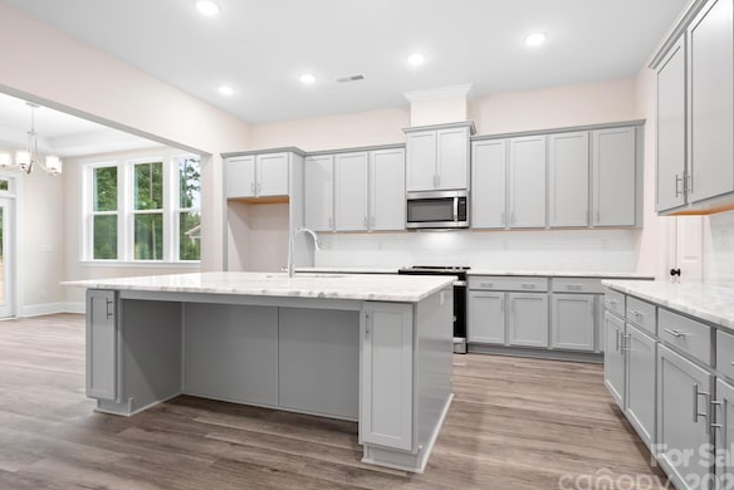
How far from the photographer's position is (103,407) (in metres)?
2.71

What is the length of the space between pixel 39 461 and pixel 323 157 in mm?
4100

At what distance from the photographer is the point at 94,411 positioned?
270 centimetres

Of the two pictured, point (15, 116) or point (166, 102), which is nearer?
point (166, 102)

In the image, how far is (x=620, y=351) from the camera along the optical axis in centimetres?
240

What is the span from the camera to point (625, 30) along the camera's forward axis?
339 centimetres

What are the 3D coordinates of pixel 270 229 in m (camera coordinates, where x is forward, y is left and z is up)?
(5.84, 1.41, 0.23)

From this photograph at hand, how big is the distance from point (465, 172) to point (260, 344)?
2991mm

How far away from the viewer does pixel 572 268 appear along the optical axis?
4413mm

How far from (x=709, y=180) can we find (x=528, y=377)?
2.11 meters

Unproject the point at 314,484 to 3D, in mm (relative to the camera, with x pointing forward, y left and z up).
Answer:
(1842, 243, -1127)

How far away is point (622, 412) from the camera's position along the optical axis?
2.43 metres

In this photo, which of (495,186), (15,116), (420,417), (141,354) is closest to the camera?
(420,417)

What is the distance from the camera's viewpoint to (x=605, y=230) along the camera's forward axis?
14.1 feet

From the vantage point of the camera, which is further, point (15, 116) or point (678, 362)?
point (15, 116)

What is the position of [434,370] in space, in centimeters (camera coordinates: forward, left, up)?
(231, -40, -74)

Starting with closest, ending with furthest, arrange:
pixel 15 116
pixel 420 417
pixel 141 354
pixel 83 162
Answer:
pixel 420 417 < pixel 141 354 < pixel 15 116 < pixel 83 162

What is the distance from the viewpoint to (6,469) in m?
2.01

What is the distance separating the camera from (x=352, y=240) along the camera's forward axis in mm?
5470

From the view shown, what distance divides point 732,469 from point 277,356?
7.53 ft

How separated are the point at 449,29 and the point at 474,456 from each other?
3.33m

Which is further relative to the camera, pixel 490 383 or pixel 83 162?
pixel 83 162

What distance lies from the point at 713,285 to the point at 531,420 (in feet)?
4.75
